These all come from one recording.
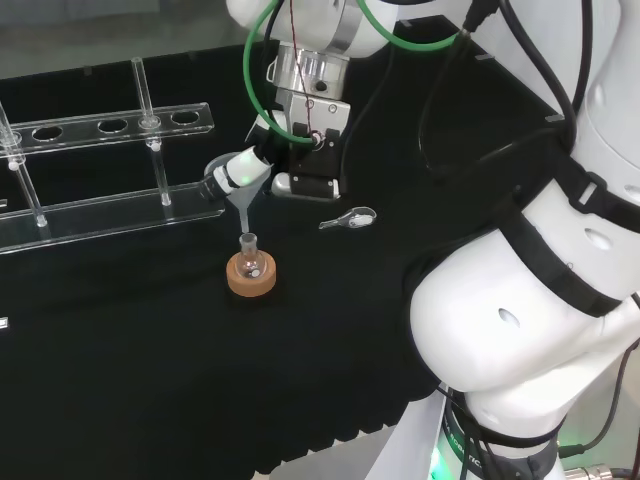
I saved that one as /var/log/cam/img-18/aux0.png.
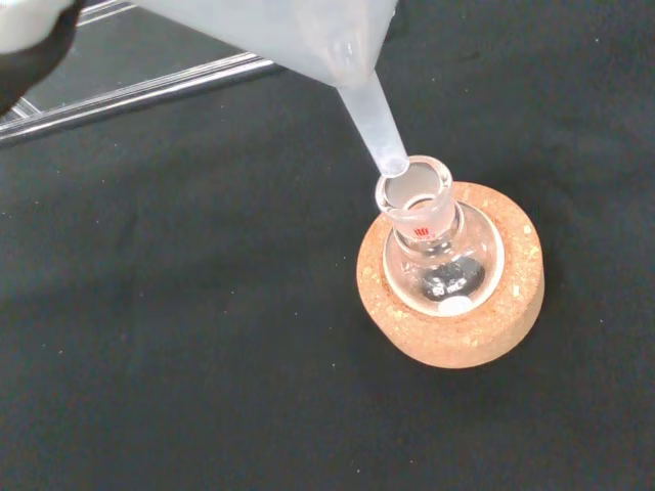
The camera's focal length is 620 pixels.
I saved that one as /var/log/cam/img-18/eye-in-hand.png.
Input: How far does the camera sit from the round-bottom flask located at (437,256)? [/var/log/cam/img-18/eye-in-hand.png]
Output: The round-bottom flask located at (437,256) lies at roughly 24.0 centimeters from the camera.
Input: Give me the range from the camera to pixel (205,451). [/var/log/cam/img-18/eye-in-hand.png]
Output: As far as I can tell, pixel (205,451) is 29.6 centimeters from the camera.
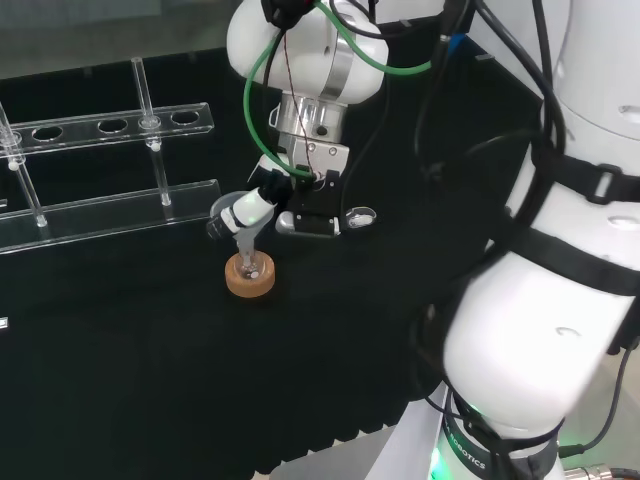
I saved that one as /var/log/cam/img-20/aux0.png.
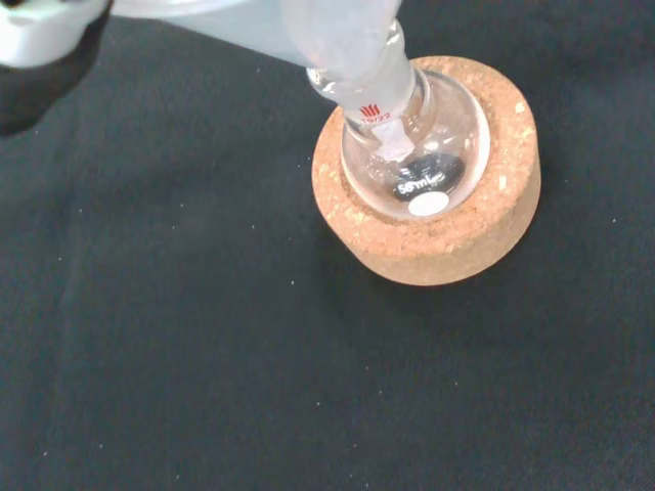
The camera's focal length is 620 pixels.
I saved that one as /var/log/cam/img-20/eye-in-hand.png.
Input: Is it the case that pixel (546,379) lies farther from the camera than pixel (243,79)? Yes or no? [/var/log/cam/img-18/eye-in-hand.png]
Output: no
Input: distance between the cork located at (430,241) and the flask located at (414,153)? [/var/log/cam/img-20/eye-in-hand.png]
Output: Going straight from the cork located at (430,241) to the flask located at (414,153) covers 2.8 centimeters.
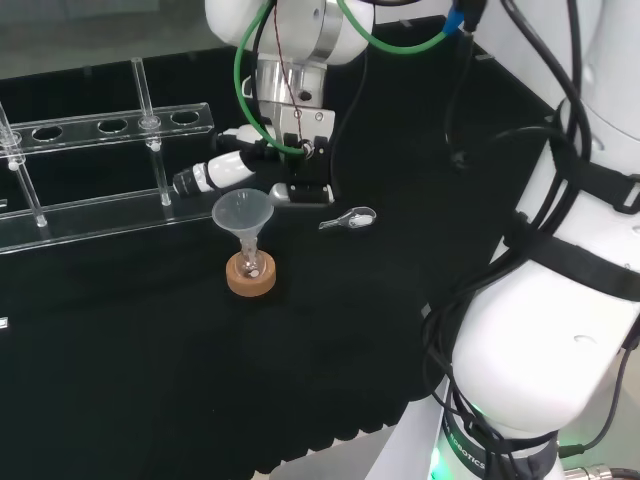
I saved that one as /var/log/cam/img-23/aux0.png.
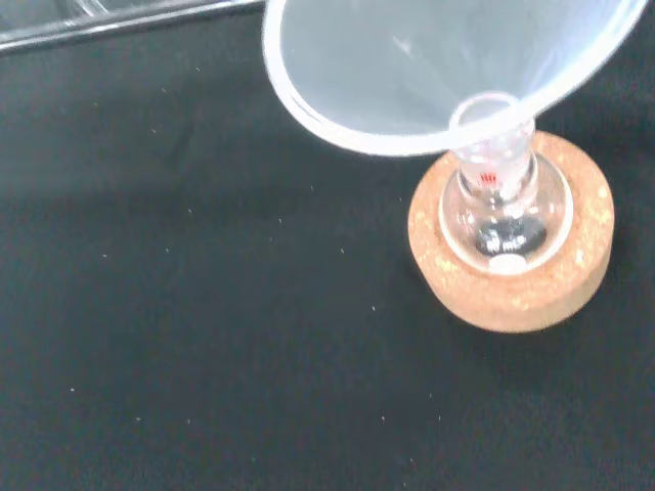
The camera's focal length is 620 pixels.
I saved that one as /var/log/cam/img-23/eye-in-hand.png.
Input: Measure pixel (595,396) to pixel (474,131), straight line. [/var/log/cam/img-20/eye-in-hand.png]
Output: The distance from pixel (595,396) to pixel (474,131) is 9.1 centimeters.
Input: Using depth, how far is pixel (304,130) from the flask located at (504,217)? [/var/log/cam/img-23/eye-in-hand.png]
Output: The distance from pixel (304,130) to the flask located at (504,217) is 14.2 centimeters.
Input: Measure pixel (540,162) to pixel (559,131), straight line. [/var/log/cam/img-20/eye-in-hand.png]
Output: The actual distance between pixel (540,162) and pixel (559,131) is close to 1.4 centimeters.
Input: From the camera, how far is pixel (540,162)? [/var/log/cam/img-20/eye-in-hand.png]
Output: Pixel (540,162) appears at a camera distance of 22.8 centimeters.
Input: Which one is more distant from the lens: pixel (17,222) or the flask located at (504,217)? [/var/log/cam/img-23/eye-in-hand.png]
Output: In terms of distance to the camera, between pixel (17,222) and the flask located at (504,217) the larger belongs to pixel (17,222).
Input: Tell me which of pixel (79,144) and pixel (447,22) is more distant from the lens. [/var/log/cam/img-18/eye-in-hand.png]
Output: As for pixel (79,144) and pixel (447,22), the farther away is pixel (79,144).
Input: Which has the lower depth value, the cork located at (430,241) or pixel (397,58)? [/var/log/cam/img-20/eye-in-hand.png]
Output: The cork located at (430,241) and pixel (397,58) differ in depth, and the closer of them is pixel (397,58).
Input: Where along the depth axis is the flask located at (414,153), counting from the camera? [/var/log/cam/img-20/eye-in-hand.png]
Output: From where the picture was taken, the flask located at (414,153) is about 19.6 centimeters away.
